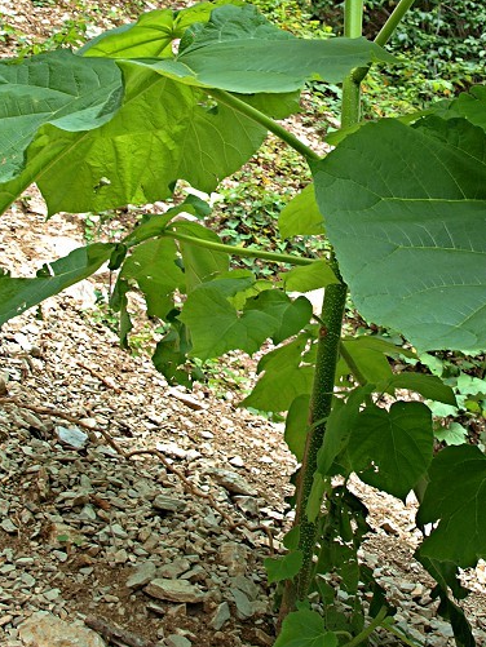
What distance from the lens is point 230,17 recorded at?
1.21 metres

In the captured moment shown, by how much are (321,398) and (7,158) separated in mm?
552

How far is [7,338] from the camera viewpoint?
209 centimetres

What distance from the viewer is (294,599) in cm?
140

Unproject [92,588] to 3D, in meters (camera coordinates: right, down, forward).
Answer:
(-0.22, 0.39, 1.55)

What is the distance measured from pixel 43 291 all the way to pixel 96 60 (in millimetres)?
381

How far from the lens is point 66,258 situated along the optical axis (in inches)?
55.9

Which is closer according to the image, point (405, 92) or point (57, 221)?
point (57, 221)

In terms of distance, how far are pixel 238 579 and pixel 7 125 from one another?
928mm

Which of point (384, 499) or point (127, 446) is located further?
point (384, 499)

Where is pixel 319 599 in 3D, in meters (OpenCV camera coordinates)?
(0.12, 0.43, 1.58)

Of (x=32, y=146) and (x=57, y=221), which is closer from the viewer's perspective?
(x=32, y=146)

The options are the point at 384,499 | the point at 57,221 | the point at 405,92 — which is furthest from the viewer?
the point at 405,92

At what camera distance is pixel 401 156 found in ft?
3.10

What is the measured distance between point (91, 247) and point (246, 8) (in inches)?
15.8

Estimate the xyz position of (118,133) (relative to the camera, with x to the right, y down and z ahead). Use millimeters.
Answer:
(-162, -250, 1283)

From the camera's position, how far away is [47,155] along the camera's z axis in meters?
1.17

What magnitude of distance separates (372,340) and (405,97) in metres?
3.27

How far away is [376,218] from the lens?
2.93 feet

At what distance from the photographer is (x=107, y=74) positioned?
3.44 ft

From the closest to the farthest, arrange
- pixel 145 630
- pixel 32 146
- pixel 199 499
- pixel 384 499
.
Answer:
pixel 32 146 → pixel 145 630 → pixel 199 499 → pixel 384 499

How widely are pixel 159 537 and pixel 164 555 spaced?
4cm

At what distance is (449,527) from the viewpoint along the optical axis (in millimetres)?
1172
